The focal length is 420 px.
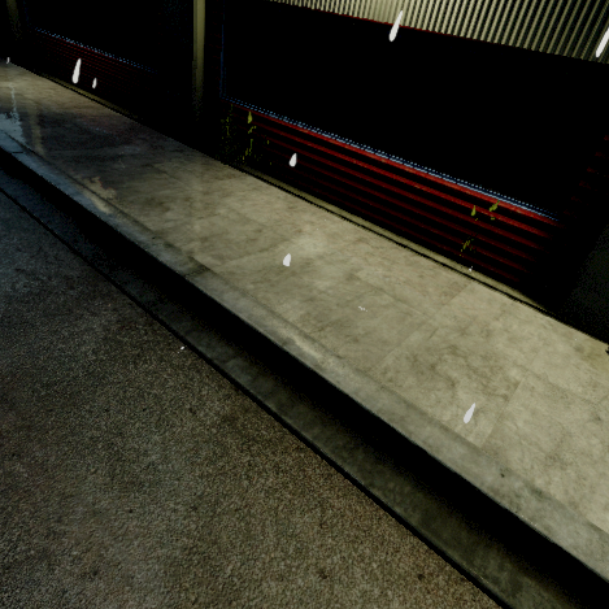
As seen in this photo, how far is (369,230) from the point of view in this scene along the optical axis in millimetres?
6350

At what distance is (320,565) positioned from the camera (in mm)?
2451

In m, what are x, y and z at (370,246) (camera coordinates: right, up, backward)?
(0.89, 0.79, -5.56)

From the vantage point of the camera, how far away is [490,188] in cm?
532

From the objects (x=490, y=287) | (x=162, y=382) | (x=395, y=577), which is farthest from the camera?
(x=490, y=287)

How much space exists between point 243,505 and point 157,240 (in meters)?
3.10

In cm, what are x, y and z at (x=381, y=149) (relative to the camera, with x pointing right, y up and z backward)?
(113, 228, -610)

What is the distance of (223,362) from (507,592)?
2.50 metres

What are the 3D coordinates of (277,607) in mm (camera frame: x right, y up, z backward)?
(-145, -1625, -2247)

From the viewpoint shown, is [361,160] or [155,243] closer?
[155,243]

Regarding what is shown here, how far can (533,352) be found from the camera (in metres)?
4.14

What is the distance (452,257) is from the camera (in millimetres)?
5868

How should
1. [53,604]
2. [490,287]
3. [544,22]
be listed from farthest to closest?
[490,287]
[544,22]
[53,604]

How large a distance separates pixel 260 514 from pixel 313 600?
559mm

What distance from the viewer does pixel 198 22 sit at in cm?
719

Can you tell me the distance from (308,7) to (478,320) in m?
5.03

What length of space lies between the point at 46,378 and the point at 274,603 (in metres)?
2.33

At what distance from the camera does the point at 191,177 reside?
21.5 ft

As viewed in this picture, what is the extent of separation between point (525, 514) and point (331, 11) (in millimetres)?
6334

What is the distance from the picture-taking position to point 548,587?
8.16ft

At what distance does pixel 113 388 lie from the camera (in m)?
3.26

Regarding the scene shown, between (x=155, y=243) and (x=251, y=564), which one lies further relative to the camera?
(x=155, y=243)

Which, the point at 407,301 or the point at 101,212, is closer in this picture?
the point at 407,301
